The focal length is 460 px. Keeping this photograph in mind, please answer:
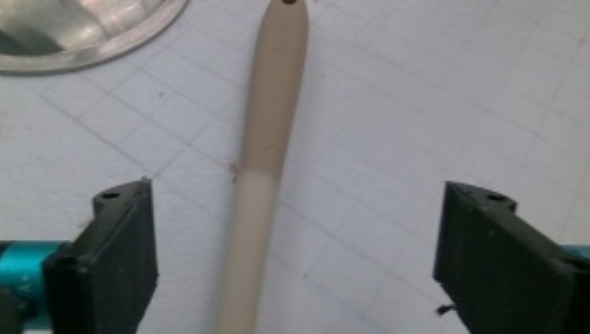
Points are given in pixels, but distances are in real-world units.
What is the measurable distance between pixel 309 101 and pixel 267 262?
3.25 inches

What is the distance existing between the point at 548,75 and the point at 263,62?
144mm

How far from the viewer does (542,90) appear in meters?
0.237

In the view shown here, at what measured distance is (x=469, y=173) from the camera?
0.665 feet

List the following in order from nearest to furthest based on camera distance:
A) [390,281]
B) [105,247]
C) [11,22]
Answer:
[105,247] < [390,281] < [11,22]

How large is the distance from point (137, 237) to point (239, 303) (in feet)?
0.235

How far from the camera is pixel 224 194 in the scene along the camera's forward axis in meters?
0.180

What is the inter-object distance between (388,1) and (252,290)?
0.184 metres

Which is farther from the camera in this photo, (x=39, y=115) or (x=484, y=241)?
(x=39, y=115)

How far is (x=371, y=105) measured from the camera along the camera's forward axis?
0.217 meters

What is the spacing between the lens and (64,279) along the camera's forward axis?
0.212ft

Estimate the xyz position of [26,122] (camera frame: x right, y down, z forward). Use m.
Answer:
(-0.115, -0.019, 0.189)

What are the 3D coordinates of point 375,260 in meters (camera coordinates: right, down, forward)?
(0.030, 0.035, 0.173)

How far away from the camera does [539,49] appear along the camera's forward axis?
0.836ft

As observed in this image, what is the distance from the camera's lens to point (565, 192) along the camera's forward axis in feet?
0.667

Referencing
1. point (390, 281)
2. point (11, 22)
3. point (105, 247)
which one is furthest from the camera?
point (11, 22)

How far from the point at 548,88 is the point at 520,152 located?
4.7 cm

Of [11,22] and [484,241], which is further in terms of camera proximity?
[11,22]

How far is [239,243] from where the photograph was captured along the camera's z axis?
0.164 metres

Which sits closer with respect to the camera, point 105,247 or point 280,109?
point 105,247

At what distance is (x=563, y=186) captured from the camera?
0.673ft

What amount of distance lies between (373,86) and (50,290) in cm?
18.5

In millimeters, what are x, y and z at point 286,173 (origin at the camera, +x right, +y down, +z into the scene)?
(-4, 3, 190)
